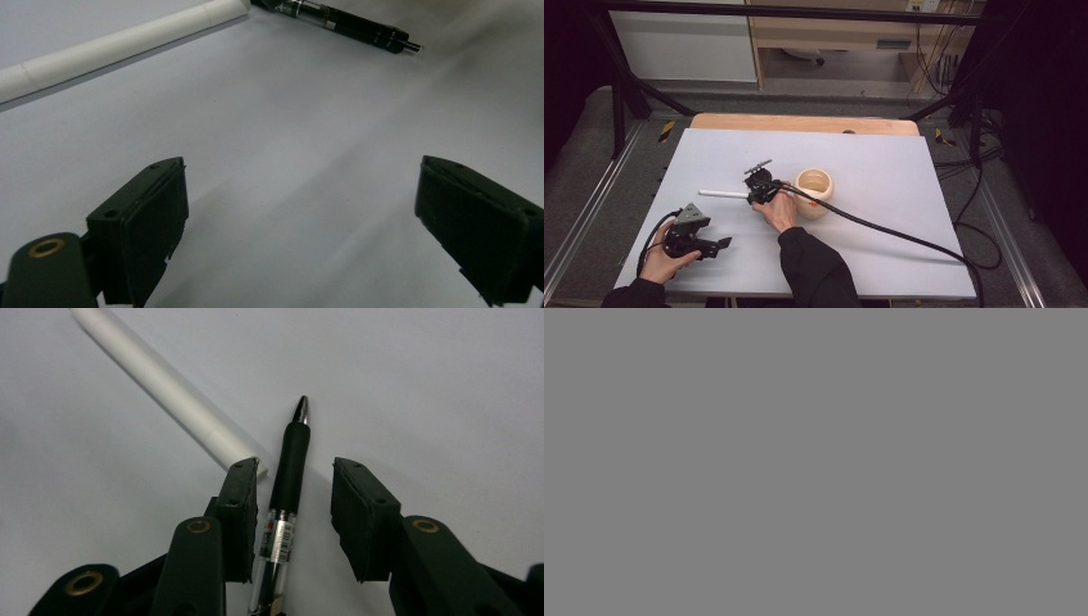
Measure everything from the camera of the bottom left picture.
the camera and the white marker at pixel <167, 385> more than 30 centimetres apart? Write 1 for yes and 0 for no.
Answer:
0
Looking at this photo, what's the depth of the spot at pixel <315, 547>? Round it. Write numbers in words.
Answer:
eleven centimetres
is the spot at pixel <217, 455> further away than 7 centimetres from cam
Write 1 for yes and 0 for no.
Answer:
1
